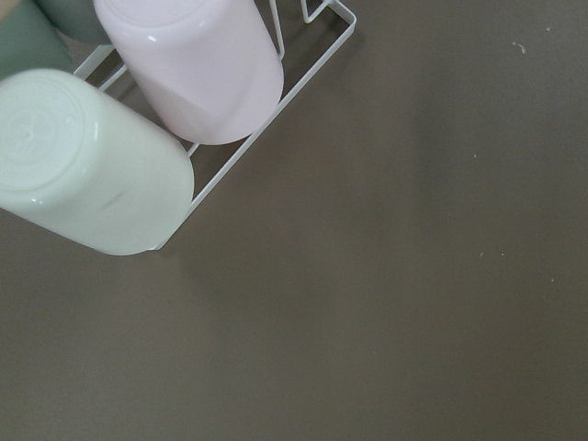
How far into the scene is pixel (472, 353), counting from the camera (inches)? Maybe 12.3 in.
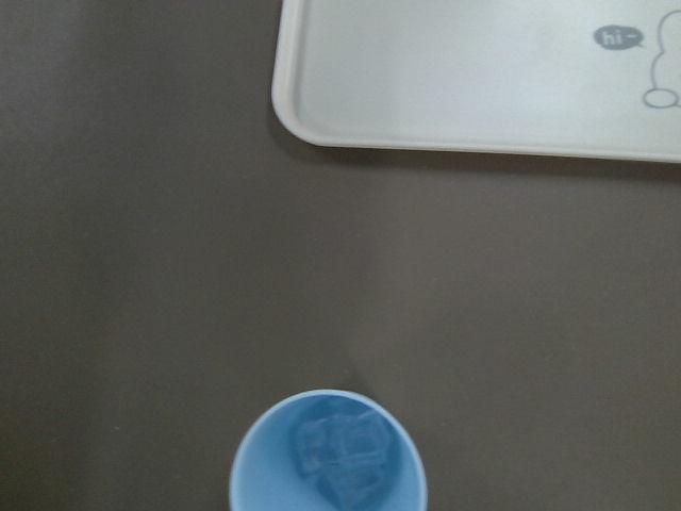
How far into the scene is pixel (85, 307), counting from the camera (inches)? Maybe 11.7 in.
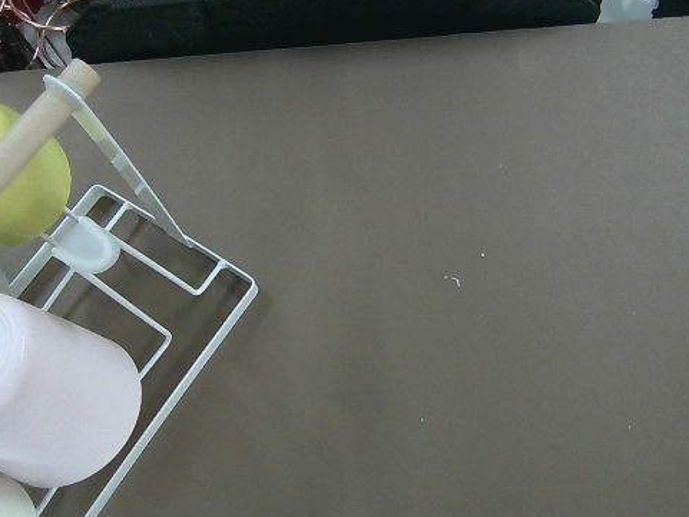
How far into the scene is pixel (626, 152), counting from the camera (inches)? Maybe 18.1 in.
